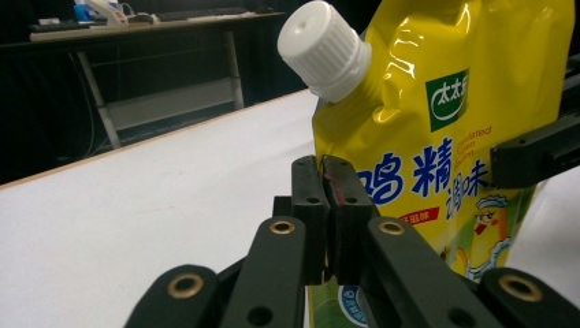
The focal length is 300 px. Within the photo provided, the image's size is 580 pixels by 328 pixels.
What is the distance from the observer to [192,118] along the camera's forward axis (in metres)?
1.780

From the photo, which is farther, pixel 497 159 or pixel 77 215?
pixel 77 215

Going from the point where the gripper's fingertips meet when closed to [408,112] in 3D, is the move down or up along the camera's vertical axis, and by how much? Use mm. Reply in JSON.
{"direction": "up", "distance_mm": 25}

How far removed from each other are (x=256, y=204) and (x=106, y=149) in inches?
63.84

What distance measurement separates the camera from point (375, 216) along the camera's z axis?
8.0cm

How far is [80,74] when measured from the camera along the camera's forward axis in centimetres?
139.1

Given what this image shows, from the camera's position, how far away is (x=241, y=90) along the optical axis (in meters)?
1.880

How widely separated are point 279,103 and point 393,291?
547mm

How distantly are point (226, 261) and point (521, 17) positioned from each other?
24.6 cm

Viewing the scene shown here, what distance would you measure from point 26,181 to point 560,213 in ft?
2.032

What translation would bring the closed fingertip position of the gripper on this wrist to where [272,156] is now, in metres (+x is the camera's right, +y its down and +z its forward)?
(-0.033, -0.018, 0.291)

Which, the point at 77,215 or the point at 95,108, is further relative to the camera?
the point at 95,108

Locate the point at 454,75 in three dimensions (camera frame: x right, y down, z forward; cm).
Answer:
(5.9, -3.2, 10.6)

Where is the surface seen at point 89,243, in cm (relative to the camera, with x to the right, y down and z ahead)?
(-19.0, 7.5, 27.9)

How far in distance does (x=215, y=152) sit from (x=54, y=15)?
1.343m

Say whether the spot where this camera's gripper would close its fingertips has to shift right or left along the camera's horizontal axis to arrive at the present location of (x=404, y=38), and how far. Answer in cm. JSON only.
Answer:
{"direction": "right", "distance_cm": 3.1}

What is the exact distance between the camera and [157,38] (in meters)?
1.140

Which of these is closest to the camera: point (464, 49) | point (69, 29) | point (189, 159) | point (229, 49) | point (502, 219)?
point (464, 49)

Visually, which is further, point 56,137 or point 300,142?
point 56,137

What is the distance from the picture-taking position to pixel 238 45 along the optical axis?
1755 millimetres

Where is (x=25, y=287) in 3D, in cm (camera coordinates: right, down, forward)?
(-21.6, 10.1, 24.1)

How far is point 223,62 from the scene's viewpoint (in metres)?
1.754

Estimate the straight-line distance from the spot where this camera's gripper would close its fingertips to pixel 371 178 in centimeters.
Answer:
2.1

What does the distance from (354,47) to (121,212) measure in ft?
1.027

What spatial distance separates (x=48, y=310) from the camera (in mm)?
222

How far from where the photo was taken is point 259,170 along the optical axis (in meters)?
0.377

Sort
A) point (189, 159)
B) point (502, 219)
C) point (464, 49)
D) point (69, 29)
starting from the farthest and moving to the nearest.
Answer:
point (69, 29), point (189, 159), point (502, 219), point (464, 49)
